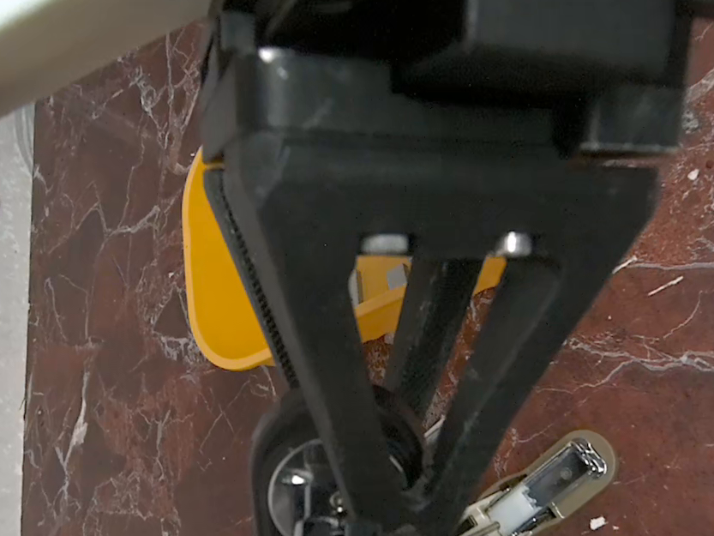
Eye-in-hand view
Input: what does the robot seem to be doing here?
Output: it seems to be handling small items on a table, with the gripper near a round dark-rimmed object.
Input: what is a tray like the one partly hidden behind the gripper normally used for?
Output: it's normally used for holding or carrying things.
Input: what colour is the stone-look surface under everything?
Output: reddish brown with pale veins
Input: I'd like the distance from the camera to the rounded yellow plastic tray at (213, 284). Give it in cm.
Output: About 38.3 centimetres
